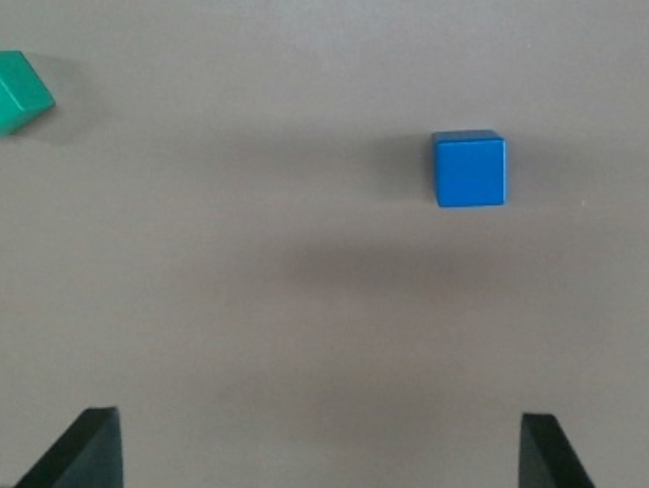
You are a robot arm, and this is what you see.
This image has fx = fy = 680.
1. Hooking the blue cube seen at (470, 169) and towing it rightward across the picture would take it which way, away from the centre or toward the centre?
away from the centre
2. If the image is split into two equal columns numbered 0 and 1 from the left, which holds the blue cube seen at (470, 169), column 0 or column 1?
column 1
